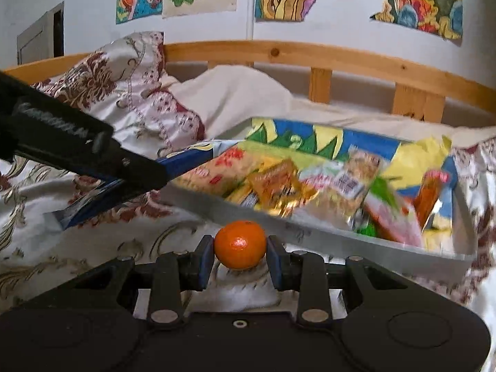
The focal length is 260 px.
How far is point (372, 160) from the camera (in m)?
0.268
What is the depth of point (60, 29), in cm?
90.1
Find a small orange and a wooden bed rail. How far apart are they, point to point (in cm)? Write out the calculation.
Small orange: at (240, 243), depth: about 13.5 cm
Wooden bed rail: at (423, 88), depth: about 40.6 cm
Offset in the image plane: about 44.0 cm
Depth offset = 40.6 - 13.5 = 27.1 cm
Total distance = sqrt(offset in the image plane^2 + depth offset^2) = sqrt(44.0^2 + 27.1^2) = 51.7 cm
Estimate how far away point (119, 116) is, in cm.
45.2
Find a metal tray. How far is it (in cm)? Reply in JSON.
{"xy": [446, 266], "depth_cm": 15.4}
